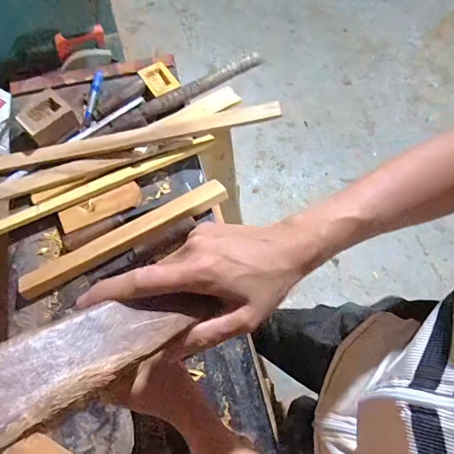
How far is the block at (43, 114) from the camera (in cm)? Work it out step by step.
Edges: (35, 96), (68, 135)
Actual size ≈ 10.9 cm
Size in pixels = √((68 − 35)² + (135 − 96)²) = 51 px
Focal length ≈ 350 px
Distance = focal length × actual size / size in pixels = 350 × 10.9 / 51 = 74.8 cm
